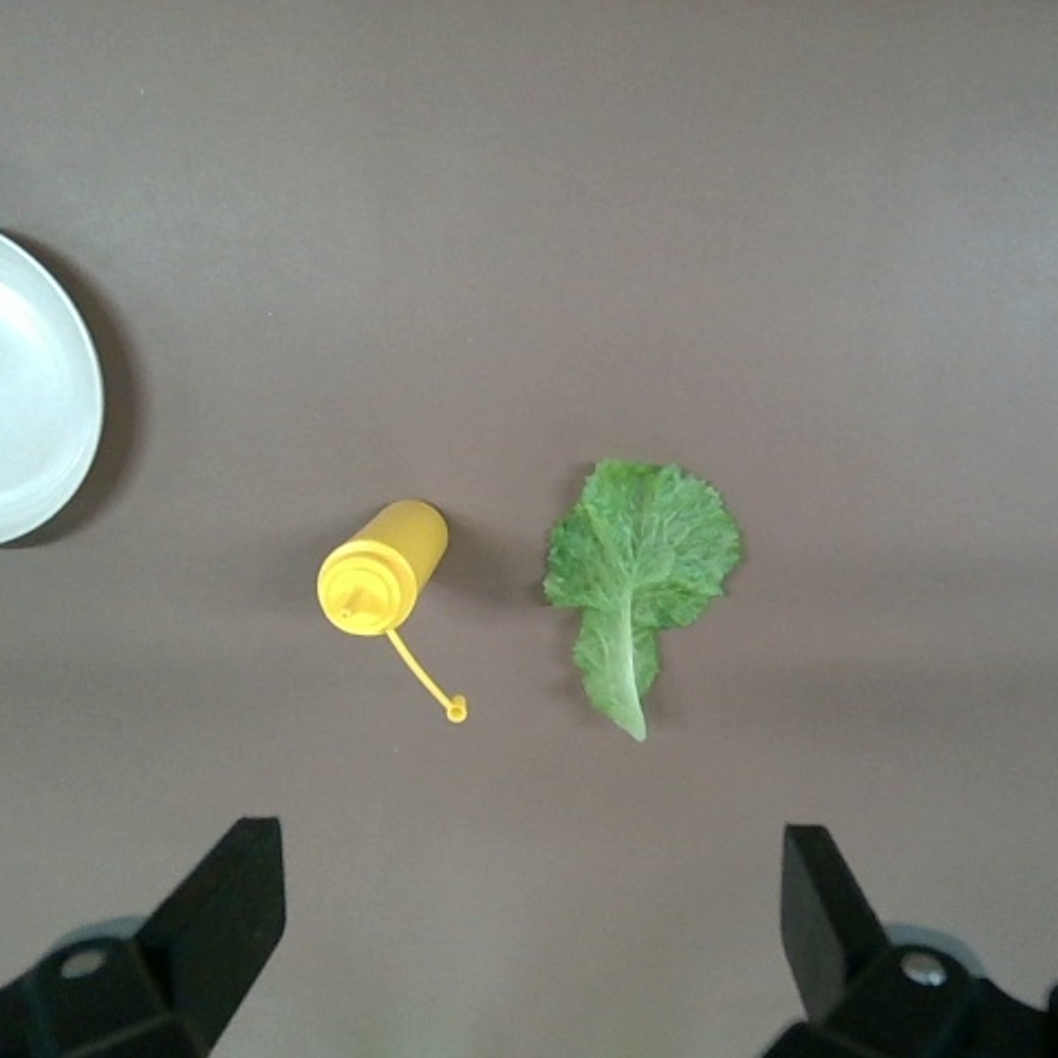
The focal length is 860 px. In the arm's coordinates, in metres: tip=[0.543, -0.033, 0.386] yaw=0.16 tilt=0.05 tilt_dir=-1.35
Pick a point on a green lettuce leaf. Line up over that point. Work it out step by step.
Green lettuce leaf: at (646, 545)
Going straight down, the gripper lands at: (571, 525)
Gap right in the image: about 0.047 m
Gap up in the image: about -0.011 m
Image right, in the arm's axes = (cos(yaw), sin(yaw)) = (cos(0.16), sin(0.16)) = (0.987, 0.159)
Image up, in the arm's axes = (-sin(yaw), cos(yaw)) = (-0.159, 0.987)
Move = gap right * image right + gap up * image up = 0.047 * (0.987, 0.159) + (-0.011) * (-0.159, 0.987) = (0.048, -0.003) m
Goal = tip + move = (0.543, -0.033) + (0.048, -0.003) = (0.591, -0.036) m
Distance to move = sqrt(0.048^2 + (-0.003)^2) = 0.048 m
Lined up already (within 0.02 m)? 0.048 >= 0.02, so no
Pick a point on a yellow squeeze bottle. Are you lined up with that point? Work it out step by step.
Yellow squeeze bottle: at (373, 578)
Going straight down, the gripper lands at: (571, 525)
Gap right in the image: about -0.090 m
Gap up in the image: about -0.002 m
Image right, in the arm's axes = (cos(yaw), sin(yaw)) = (cos(0.16), sin(0.16)) = (0.987, 0.159)
Image up, in the arm's axes = (-sin(yaw), cos(yaw)) = (-0.159, 0.987)
Move = gap right * image right + gap up * image up = -0.090 * (0.987, 0.159) + (-0.002) * (-0.159, 0.987) = (-0.089, -0.016) m
Goal = tip + move = (0.543, -0.033) + (-0.089, -0.016) = (0.454, -0.049) m
Distance to move = sqrt((-0.089)^2 + (-0.016)^2) = 0.090 m
Lined up (within 0.02 m)? 0.090 >= 0.02, so no
